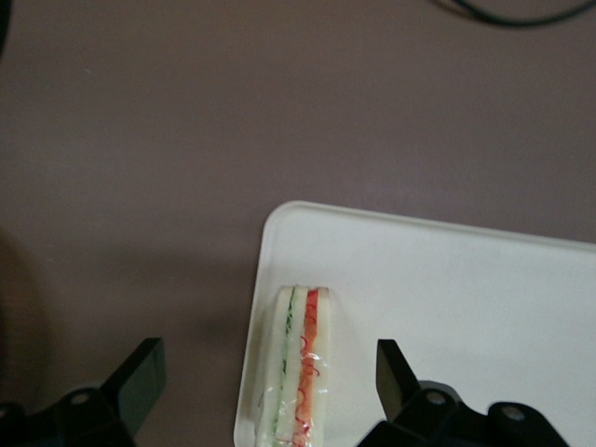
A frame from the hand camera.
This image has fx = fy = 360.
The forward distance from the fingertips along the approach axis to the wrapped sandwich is 0.12 m.
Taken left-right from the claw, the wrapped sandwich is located 0.01 m right.
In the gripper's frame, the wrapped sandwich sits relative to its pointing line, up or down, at 0.08 m down.
